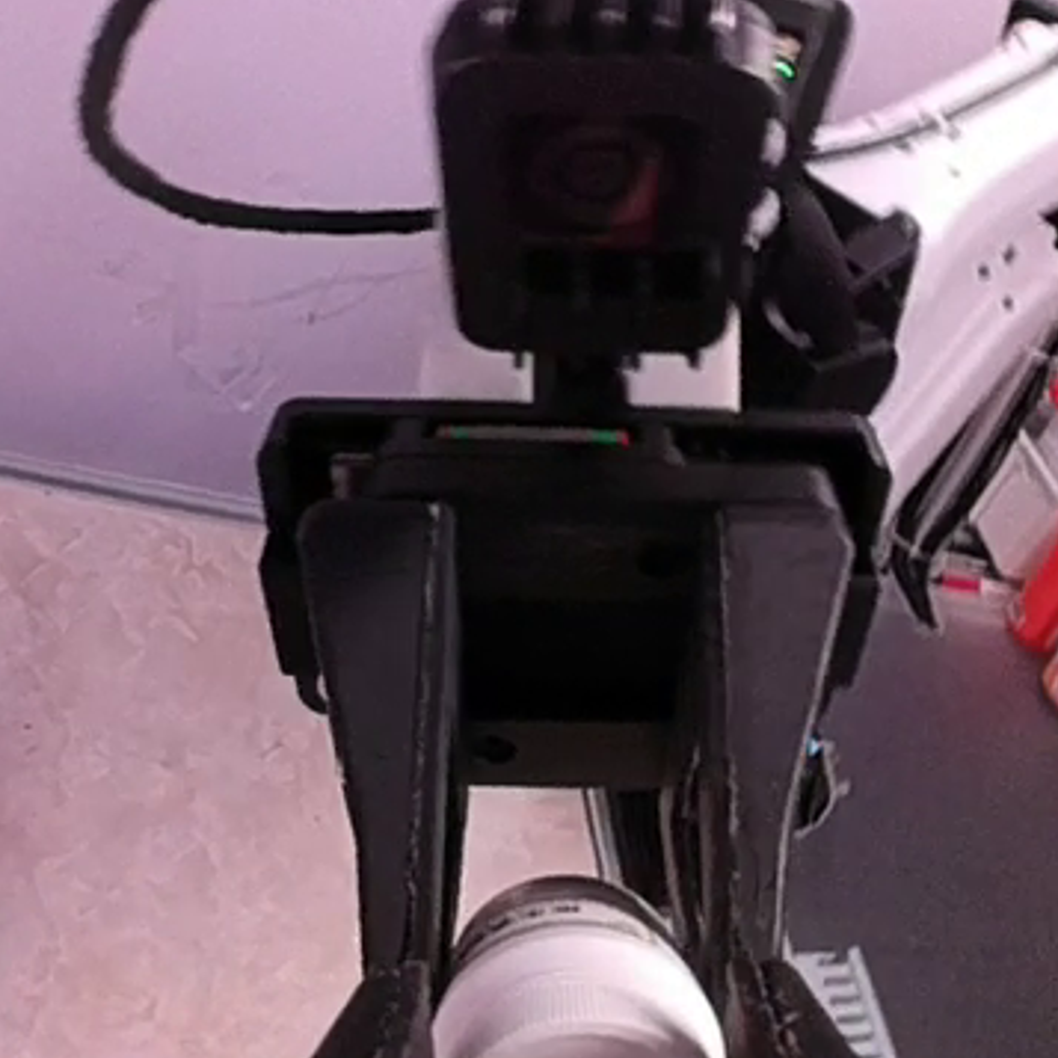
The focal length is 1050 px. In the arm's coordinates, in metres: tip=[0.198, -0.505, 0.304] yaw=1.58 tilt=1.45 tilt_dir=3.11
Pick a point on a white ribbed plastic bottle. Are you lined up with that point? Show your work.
White ribbed plastic bottle: at (579, 1047)
Going straight down, the gripper lands at: (579, 1005)
Offset right in the image: about -0.003 m
Offset up in the image: about -0.009 m
Image right, in the arm's axes = (cos(yaw), sin(yaw)) = (cos(1.58), sin(1.58)) = (-0.009, 1.000)
Image up, in the arm's axes = (-sin(yaw), cos(yaw)) = (-1.000, -0.009)
Move = offset right * image right + offset up * image up = -0.003 * (-0.009, 1.000) + (-0.009) * (-1.000, -0.009) = (0.009, -0.003) m
Goal = tip + move = (0.198, -0.505) + (0.009, -0.003) = (0.207, -0.508) m
Length of the move = sqrt(0.009^2 + (-0.003)^2) = 0.009 m
Lined up (within 0.02 m)? 0.009 < 0.02, so yes
